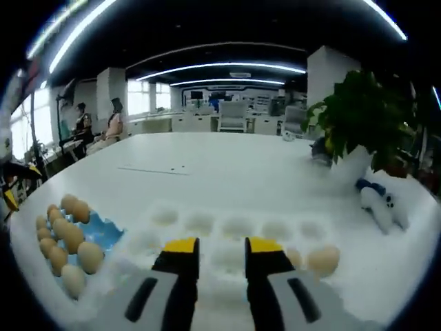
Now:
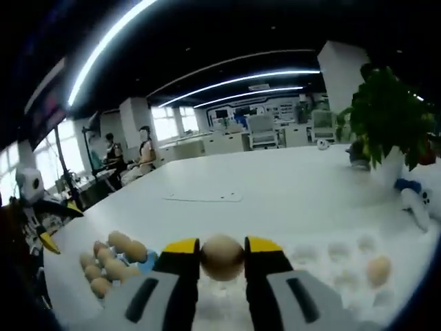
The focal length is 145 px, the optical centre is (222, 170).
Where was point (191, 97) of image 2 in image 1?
[170, 75]
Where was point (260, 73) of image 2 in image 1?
[244, 62]
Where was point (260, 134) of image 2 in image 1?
[229, 120]
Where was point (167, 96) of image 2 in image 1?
[146, 71]
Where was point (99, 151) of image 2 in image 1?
[69, 120]
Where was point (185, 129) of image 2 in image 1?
[157, 106]
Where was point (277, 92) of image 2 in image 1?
[257, 83]
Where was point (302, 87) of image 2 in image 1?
[283, 83]
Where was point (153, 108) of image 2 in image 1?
[130, 81]
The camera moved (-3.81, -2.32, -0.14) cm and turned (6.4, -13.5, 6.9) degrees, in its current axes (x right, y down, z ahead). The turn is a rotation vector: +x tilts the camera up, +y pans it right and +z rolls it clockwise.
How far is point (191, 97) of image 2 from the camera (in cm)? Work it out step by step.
Match in image 1: (170, 75)
Lens distortion: too large to triangulate
Depth ~ 549.0 cm
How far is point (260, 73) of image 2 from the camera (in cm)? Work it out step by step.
Match in image 1: (244, 62)
Lens distortion: too large to triangulate
Depth ~ 372.0 cm
